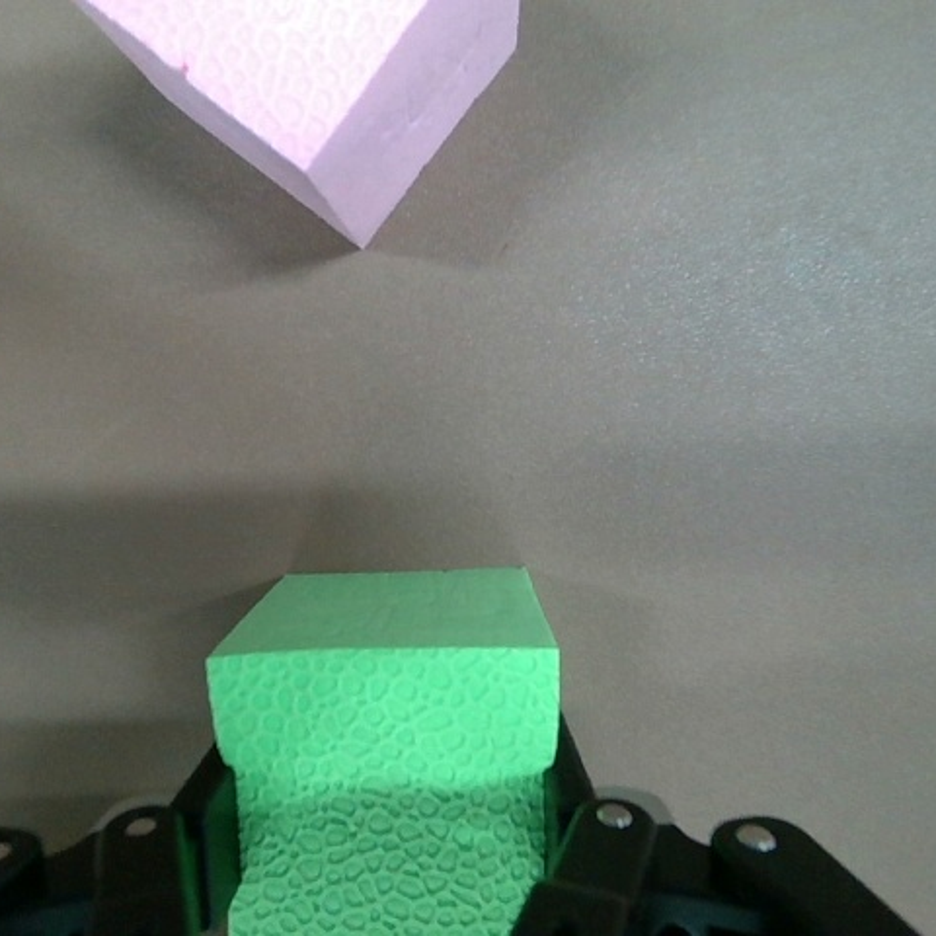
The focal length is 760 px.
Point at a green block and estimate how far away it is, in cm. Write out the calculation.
Pixel: (389, 702)
Endpoints: (223, 752), (552, 752)
Apparent size = 552 - 223 = 329 px
Real size ≈ 5.6 cm
Distance from the camera = focal length * real size / apparent size = 760 * 5.6 / 329 = 12.9 cm
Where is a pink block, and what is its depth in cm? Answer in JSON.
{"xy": [336, 96], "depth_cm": 11.8}
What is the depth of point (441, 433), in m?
0.18
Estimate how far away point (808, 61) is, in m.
0.17
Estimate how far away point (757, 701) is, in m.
0.19
